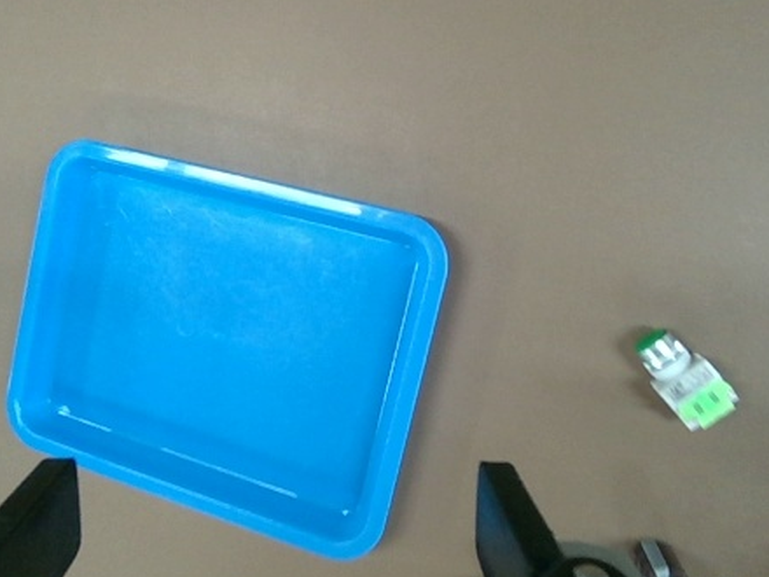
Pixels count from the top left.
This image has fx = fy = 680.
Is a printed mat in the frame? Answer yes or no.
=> no
